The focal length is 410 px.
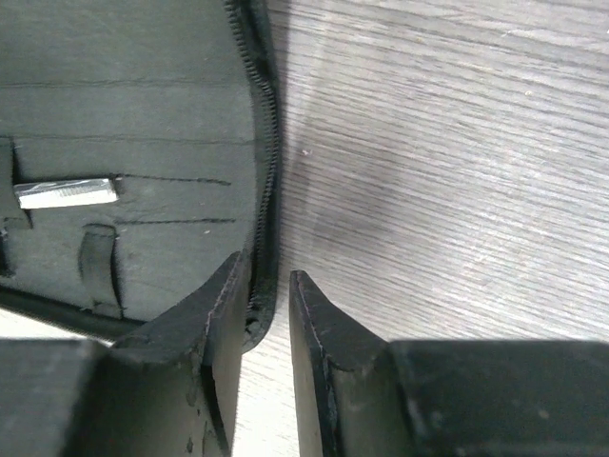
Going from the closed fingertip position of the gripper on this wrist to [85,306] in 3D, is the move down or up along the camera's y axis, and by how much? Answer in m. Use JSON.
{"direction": "down", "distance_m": 0.020}

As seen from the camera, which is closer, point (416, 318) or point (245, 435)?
point (416, 318)

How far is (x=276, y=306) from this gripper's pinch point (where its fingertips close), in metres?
0.03

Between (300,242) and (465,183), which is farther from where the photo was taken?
(300,242)

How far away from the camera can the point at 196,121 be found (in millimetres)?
146

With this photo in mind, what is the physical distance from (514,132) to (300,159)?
0.07 meters

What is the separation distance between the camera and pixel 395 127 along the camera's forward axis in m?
0.14

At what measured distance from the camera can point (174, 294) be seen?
0.17 meters

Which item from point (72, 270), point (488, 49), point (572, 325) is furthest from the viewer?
point (72, 270)

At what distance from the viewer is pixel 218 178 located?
0.496ft

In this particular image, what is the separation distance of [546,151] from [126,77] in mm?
143

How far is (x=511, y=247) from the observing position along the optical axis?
5.61 inches

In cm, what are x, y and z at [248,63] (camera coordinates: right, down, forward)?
(-1.9, -5.5, 13.5)

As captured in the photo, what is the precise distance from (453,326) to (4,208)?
19.9 centimetres

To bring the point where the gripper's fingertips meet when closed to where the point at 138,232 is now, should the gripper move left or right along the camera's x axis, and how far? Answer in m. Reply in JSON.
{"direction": "left", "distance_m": 0.054}

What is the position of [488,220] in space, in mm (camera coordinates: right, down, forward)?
(61, -3, 141)

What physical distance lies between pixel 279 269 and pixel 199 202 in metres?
0.04

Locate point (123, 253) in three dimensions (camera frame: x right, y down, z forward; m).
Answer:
(-0.078, 0.011, 0.171)

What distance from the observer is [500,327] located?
153 mm

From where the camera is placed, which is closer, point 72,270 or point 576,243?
point 576,243

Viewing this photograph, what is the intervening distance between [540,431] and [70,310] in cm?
20.8

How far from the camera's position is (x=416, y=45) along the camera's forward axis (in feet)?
0.42

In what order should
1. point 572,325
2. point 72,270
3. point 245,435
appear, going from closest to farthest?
1. point 572,325
2. point 72,270
3. point 245,435

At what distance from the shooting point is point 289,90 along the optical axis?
142 mm

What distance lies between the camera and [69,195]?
16.7 centimetres

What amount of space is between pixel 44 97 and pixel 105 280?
80 mm

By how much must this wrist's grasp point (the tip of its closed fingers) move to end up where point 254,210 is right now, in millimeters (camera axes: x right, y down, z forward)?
(-4, -24, 3)
